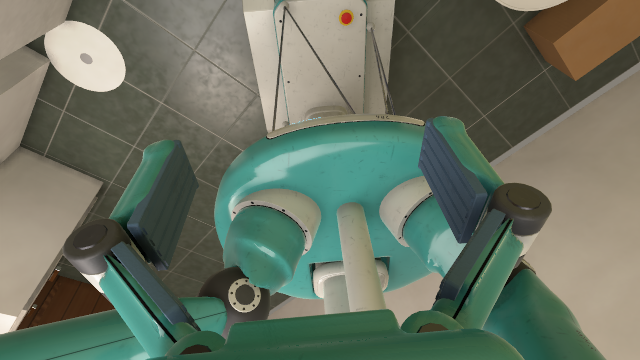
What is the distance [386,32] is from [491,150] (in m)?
0.97

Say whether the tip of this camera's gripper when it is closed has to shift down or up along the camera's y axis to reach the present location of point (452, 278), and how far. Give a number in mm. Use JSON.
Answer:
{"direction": "down", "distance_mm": 35}

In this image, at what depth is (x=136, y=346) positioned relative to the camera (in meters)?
0.37

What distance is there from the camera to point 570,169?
148.6cm

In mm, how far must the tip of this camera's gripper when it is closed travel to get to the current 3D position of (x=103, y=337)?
369

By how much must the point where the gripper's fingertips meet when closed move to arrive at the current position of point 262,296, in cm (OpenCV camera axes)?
(-7.7, 17.9, 32.9)

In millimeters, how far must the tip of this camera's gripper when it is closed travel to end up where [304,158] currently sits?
391

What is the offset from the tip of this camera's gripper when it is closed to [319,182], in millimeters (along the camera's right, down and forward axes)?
(5, 16, 421)

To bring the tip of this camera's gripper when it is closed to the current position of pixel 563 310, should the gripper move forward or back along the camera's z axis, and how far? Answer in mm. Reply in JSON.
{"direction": "forward", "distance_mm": 221}

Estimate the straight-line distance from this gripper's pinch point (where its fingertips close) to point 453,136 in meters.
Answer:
0.06

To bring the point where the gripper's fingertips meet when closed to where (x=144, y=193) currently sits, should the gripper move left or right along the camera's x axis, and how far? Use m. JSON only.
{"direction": "left", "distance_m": 0.050}

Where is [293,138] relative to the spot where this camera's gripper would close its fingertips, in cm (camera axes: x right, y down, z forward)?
(-3.7, -5.6, 39.1)

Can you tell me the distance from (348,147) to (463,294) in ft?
1.48

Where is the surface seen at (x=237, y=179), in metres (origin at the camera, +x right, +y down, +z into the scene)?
(-0.141, -0.001, 0.555)

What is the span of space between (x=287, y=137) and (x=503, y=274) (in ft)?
1.54

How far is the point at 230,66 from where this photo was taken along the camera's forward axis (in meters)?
1.33

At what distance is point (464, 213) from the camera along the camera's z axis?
0.337ft

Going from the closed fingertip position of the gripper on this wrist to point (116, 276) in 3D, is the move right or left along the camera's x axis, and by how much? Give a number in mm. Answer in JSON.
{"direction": "left", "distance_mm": 49}

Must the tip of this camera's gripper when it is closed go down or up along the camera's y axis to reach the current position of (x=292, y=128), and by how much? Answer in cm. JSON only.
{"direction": "up", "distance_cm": 7.5}

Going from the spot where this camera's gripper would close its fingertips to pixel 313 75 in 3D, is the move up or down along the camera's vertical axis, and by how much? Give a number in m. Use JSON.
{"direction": "up", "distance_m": 0.360}
